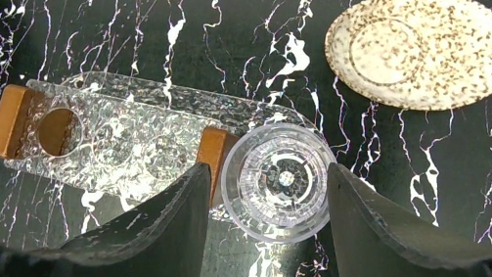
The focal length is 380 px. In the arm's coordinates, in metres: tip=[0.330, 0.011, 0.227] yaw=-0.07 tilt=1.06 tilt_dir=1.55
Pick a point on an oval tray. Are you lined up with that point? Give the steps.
Oval tray: pixel (423, 47)
Where the gripper would land if lowered vertically: (294, 186)
Gap right in the picture ~ 0.123 m
Gap up in the picture ~ 0.127 m
Picture right, in the arm's axes = (cos(yaw), sin(yaw)) = (cos(-0.07), sin(-0.07)) = (0.998, -0.070)
Picture up, in the arm's axes = (-sin(yaw), cos(yaw)) = (0.070, 0.998)
Move = gap right * picture right + gap up * picture up = 0.123 * (0.998, -0.070) + 0.127 * (0.070, 0.998) = (0.132, 0.118) m
New position = tip + move = (0.330, 0.011) + (0.132, 0.118) = (0.462, 0.129) m
Length of the move = sqrt(0.132**2 + 0.118**2) = 0.177 m
Lined up (within 0.02 m)? 0.177 >= 0.02, so no
